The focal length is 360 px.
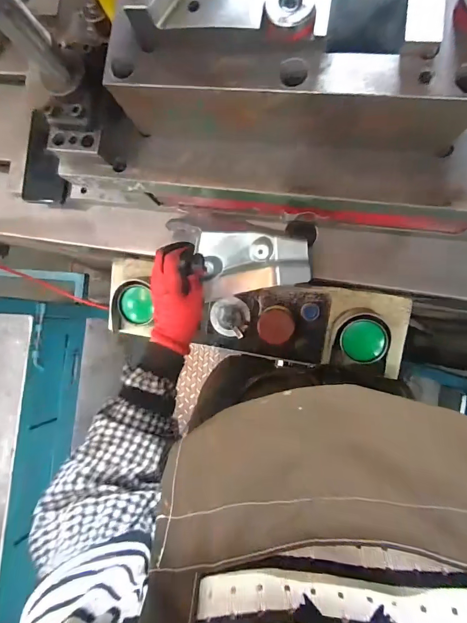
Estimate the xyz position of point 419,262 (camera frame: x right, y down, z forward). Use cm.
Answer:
(33.2, -8.9, 63.8)

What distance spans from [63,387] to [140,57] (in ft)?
3.023

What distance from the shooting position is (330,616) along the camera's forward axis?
7.44 inches

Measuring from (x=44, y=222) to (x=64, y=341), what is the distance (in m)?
0.473

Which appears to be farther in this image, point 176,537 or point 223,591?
point 176,537

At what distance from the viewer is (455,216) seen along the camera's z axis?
1.522 ft

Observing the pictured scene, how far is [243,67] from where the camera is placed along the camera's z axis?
33.6cm

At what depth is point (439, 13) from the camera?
0.308m

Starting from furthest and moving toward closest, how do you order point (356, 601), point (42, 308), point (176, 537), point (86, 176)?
point (42, 308) → point (86, 176) → point (176, 537) → point (356, 601)

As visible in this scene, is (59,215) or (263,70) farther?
(59,215)

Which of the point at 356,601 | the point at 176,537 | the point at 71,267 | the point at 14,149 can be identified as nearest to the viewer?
the point at 356,601

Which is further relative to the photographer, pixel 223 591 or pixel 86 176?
pixel 86 176

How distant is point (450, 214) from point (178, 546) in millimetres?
481

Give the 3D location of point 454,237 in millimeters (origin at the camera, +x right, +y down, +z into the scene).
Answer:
(302, -103, 487)

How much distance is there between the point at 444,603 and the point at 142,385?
0.324m

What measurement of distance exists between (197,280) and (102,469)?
23.8 centimetres

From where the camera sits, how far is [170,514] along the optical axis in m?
0.245

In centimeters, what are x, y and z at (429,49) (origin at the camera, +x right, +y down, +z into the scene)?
(17.8, -23.8, 31.4)

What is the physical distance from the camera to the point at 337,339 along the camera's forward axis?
55.8 cm

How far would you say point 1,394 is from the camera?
3.849 feet

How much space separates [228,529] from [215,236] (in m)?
0.414

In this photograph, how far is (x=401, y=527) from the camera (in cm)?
21.2

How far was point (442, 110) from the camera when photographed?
1.136 ft
